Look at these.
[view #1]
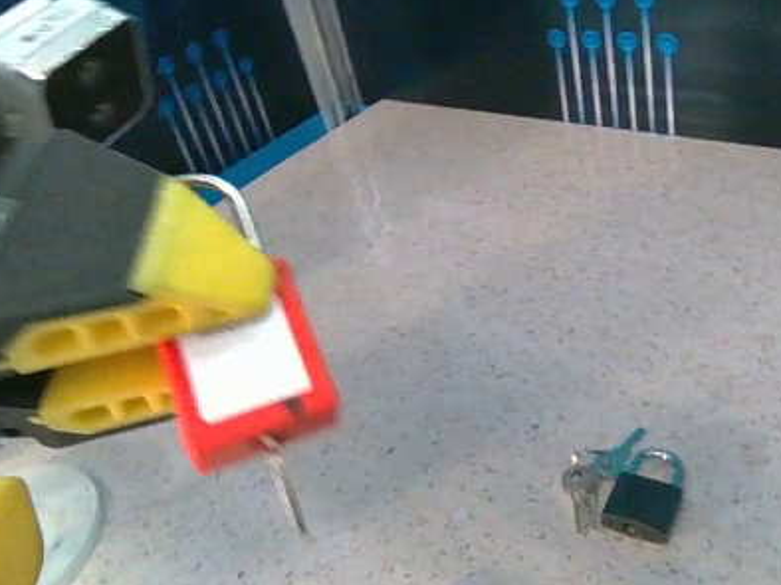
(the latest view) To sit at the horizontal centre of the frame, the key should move left.
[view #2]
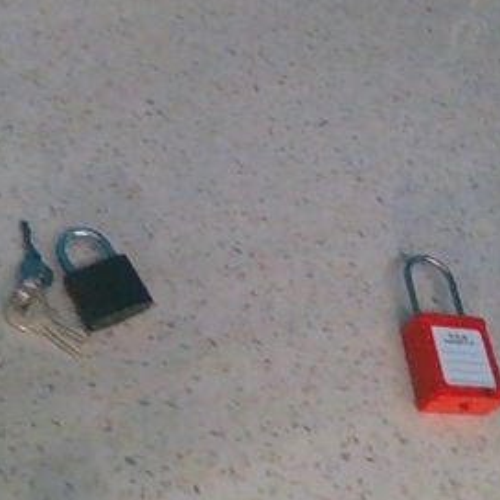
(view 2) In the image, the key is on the left.
